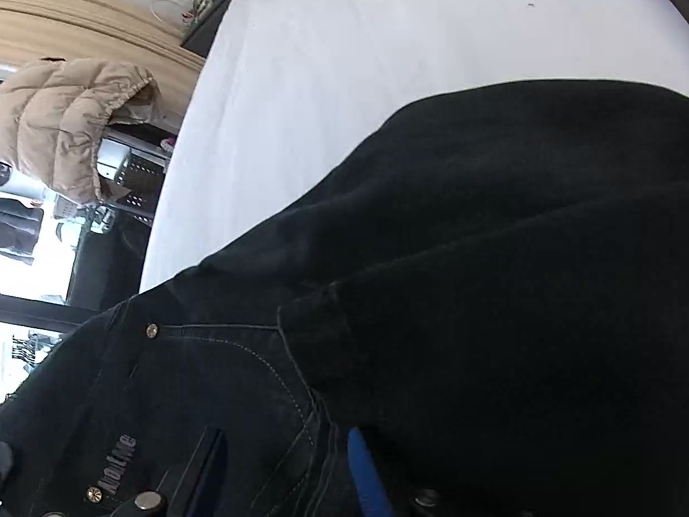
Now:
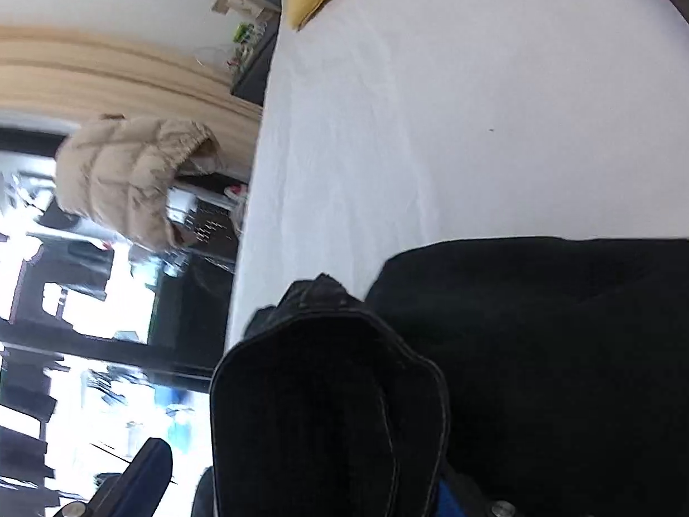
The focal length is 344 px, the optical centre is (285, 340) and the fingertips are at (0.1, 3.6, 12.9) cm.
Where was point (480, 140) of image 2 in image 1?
[504, 21]
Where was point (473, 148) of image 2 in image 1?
[495, 27]
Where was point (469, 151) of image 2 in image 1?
[490, 29]
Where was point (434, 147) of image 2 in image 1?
[436, 28]
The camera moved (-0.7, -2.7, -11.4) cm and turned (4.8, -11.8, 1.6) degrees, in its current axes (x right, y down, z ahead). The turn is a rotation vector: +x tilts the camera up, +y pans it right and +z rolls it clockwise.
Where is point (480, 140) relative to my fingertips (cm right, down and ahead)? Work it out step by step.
In image 1: (504, 21)
Lens distortion: too large to triangulate
Depth ~ 18.7 cm
Right of the camera ~ 14.1 cm
Down from the camera ~ -14.4 cm
From the fingertips = (right, down, depth) - fingertips = (14.1, -14.4, 18.7) - (0.1, 3.6, 12.9) = (14.0, -18.0, 5.8) cm
Between the fingers? no
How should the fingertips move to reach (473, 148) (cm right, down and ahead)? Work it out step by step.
In image 1: (495, 27)
Lens distortion: too large to triangulate
Depth ~ 19.2 cm
Right of the camera ~ 13.6 cm
Down from the camera ~ -13.8 cm
From the fingertips = (right, down, depth) - fingertips = (13.6, -13.8, 19.2) - (0.1, 3.6, 12.9) = (13.5, -17.4, 6.3) cm
Between the fingers? no
